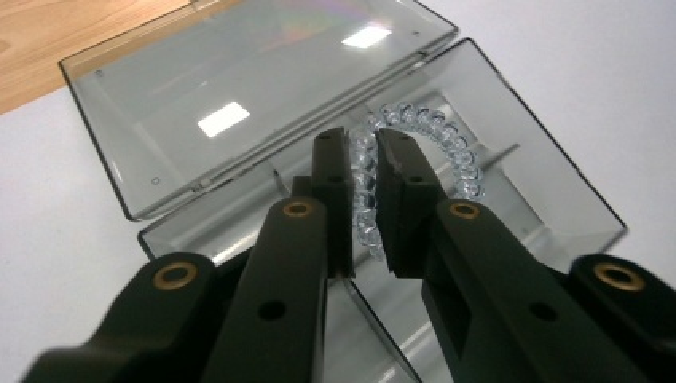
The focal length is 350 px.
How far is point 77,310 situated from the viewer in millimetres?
162

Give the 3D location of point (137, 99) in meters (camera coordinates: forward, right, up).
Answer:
(0.190, -0.111, 0.051)

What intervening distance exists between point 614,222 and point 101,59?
0.319 metres

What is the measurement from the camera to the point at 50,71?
0.625 feet

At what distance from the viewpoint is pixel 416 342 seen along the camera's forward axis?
0.179m

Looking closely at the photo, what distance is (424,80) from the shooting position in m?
0.198

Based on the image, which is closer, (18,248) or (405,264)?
(405,264)

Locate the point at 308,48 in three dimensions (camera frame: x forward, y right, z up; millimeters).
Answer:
(213, -18, 88)

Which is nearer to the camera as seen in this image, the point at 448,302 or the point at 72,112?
the point at 448,302

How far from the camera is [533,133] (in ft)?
0.586

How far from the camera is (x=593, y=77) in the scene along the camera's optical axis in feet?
0.782

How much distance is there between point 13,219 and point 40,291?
0.127ft

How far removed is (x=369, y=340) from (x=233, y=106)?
147 millimetres

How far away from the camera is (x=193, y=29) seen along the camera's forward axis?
8.11 inches

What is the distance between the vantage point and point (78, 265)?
16.7cm

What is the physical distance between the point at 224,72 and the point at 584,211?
233 mm

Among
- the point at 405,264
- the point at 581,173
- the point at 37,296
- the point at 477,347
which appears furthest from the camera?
the point at 581,173
